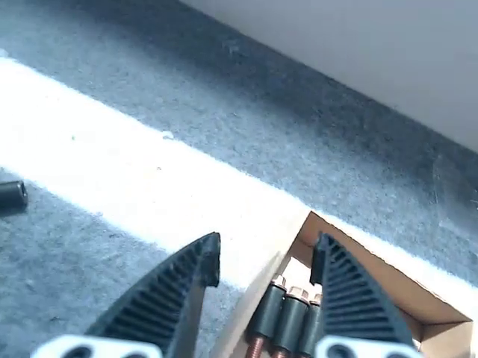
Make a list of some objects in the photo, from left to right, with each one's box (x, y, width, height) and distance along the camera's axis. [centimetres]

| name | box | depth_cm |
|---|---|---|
| black cylinder | [0, 181, 28, 30] | 23.4 |
| cardboard box | [211, 212, 264, 146] | 26.6 |
| black cylinder | [248, 283, 38, 56] | 23.6 |
| black cylinder | [273, 295, 35, 58] | 23.8 |

